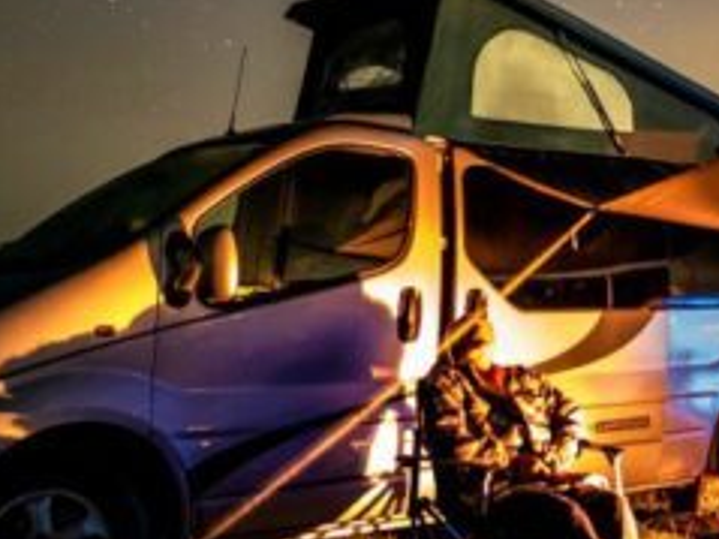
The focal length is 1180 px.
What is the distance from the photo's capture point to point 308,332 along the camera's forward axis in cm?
598

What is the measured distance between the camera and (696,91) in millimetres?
8654

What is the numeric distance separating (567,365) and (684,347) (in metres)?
0.88

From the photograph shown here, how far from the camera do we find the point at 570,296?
6763 millimetres

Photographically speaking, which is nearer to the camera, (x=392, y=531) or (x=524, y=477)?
(x=524, y=477)

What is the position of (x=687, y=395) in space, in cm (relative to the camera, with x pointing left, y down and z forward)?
(-196, 78, 696)

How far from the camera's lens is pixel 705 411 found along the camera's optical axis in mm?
7018

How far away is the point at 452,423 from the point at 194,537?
1400 millimetres

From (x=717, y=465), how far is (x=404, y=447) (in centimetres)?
210

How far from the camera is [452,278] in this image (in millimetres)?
6347

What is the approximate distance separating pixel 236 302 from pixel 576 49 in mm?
3810

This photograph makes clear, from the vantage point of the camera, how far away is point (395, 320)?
6.17m

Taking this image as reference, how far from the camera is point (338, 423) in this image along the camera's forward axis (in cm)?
563

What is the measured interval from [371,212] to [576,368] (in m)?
1.45

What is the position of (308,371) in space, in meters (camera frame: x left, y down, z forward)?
(0.21, 0.48, 5.98)

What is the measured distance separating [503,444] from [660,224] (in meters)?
2.51

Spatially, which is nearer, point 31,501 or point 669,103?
point 31,501

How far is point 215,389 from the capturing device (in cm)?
581

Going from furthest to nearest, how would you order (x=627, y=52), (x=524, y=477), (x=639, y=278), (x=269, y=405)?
1. (x=627, y=52)
2. (x=639, y=278)
3. (x=269, y=405)
4. (x=524, y=477)

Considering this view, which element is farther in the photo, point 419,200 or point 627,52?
point 627,52

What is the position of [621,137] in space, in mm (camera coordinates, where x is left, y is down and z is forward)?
(-1893, -959, 8447)

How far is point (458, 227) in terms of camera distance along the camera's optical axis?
6400mm

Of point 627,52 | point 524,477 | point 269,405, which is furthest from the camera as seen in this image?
point 627,52
